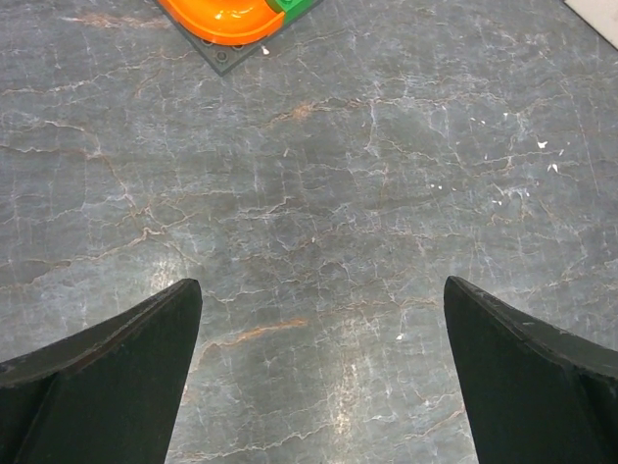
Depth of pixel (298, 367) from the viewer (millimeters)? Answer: In camera coordinates, pixel (298, 367) has a depth of 325 mm.
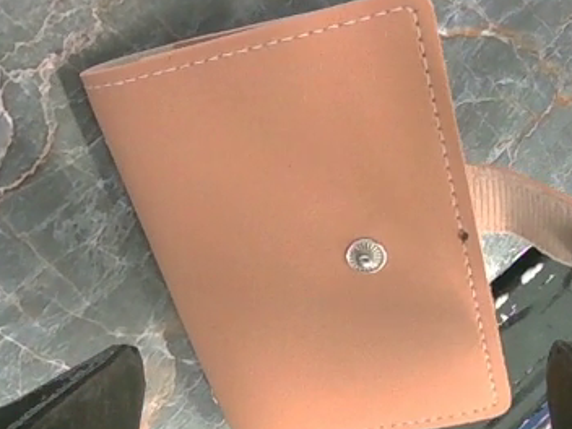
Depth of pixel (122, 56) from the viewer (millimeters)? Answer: In camera coordinates, pixel (122, 56) has a depth of 165 mm.
